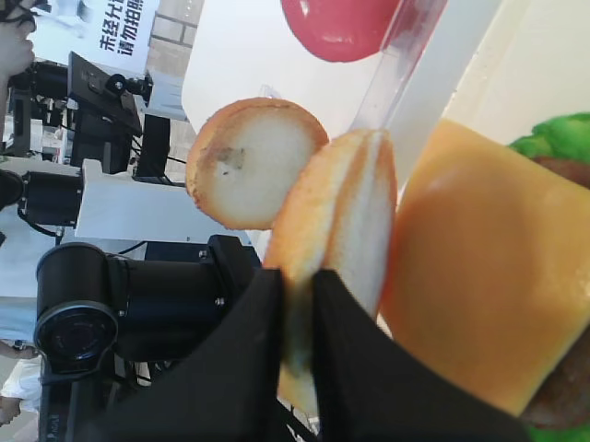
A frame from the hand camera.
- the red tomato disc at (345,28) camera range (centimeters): 24.1
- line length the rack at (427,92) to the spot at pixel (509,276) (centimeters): 12.3
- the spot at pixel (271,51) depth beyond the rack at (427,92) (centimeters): 19.1
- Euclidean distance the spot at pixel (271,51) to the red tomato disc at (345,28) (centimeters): 19.7
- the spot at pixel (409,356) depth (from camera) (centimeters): 7.7
